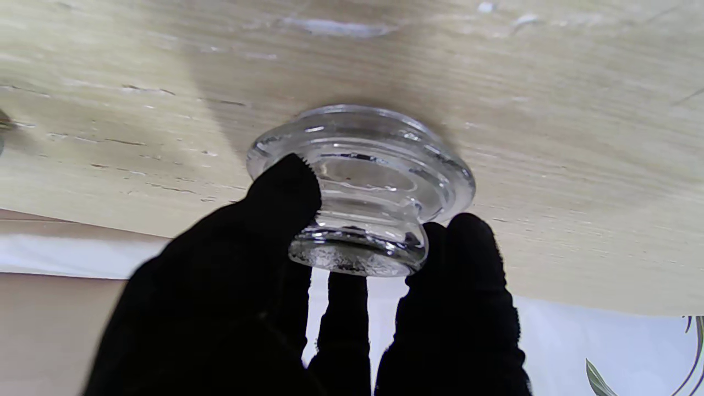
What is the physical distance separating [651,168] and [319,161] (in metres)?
0.142

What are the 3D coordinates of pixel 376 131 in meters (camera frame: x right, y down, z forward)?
(0.012, -0.025, 0.104)

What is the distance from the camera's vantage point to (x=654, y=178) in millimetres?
133

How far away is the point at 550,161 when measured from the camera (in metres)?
0.132

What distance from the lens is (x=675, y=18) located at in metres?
0.069

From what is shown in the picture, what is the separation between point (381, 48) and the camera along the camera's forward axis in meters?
0.090

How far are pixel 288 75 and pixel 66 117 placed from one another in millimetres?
131

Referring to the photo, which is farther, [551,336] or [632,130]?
[551,336]

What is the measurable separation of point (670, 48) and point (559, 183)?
3.20 inches

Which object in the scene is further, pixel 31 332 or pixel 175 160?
pixel 31 332

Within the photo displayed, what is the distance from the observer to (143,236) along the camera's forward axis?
0.426 meters

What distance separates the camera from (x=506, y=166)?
13.9cm

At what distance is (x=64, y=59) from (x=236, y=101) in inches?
2.57

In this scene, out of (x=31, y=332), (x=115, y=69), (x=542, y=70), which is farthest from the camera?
(x=31, y=332)

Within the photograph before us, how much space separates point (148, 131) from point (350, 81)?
0.375 ft

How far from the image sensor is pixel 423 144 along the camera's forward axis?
0.106 metres

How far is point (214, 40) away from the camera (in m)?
0.097

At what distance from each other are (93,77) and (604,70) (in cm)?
18.2

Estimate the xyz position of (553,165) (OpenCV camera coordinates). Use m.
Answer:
(0.096, -0.017, 0.134)

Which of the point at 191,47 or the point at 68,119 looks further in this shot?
the point at 68,119

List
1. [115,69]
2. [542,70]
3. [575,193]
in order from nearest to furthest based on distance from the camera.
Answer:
[542,70] → [115,69] → [575,193]

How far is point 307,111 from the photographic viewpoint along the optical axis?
0.113 m

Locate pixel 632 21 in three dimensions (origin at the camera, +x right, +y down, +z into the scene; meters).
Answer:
(0.072, -0.045, 0.072)
